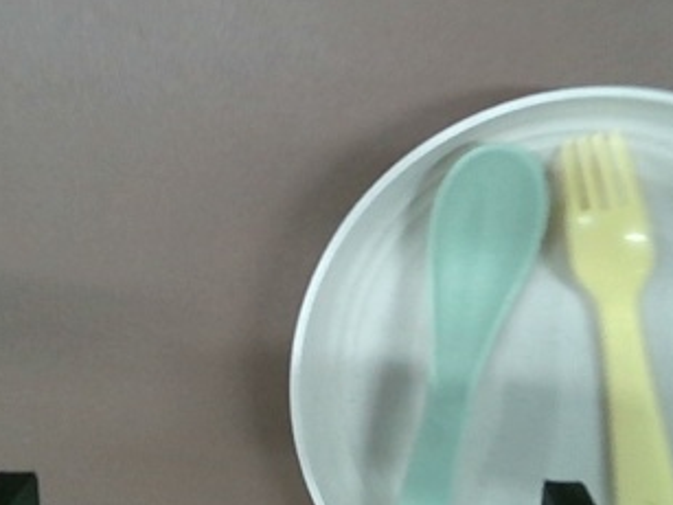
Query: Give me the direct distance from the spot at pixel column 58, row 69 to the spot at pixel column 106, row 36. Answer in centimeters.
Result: 2.0
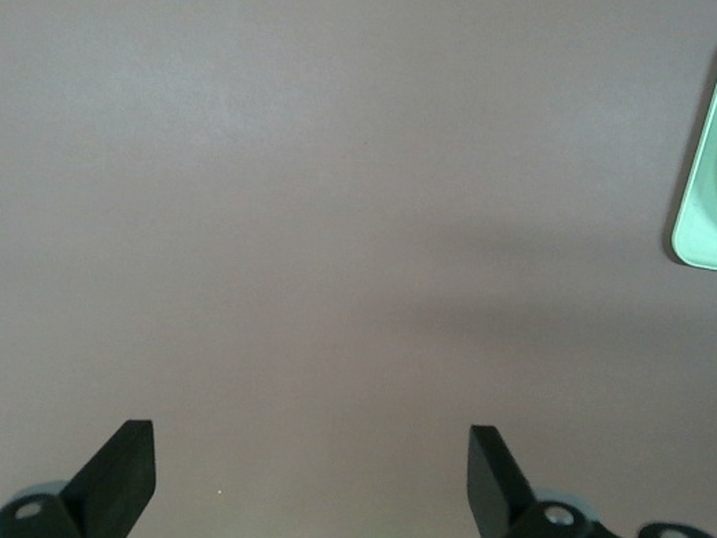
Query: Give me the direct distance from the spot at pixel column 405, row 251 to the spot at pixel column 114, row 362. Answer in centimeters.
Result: 38.6
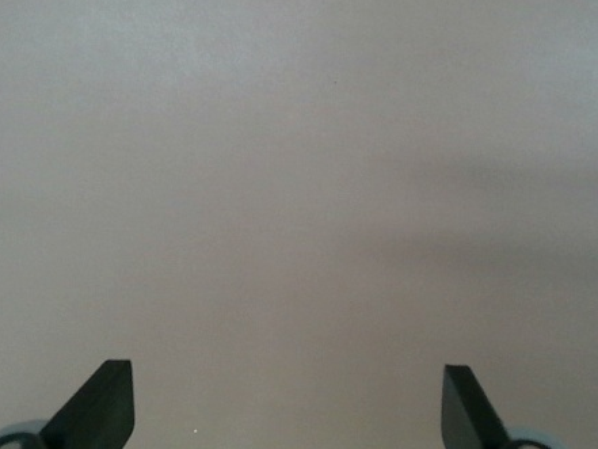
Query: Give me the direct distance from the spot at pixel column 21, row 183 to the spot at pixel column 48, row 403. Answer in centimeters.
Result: 29.3
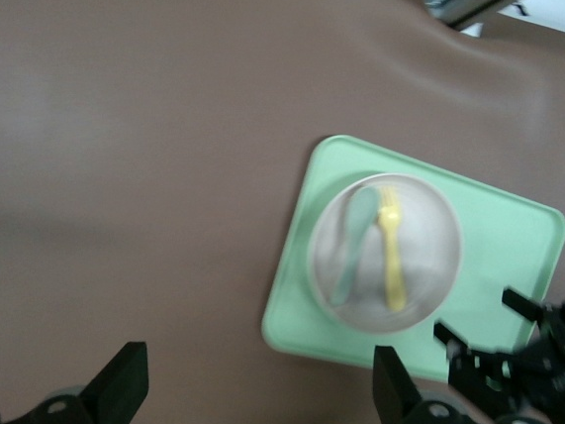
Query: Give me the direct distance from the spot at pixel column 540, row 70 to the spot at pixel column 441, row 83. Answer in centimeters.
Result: 14.4
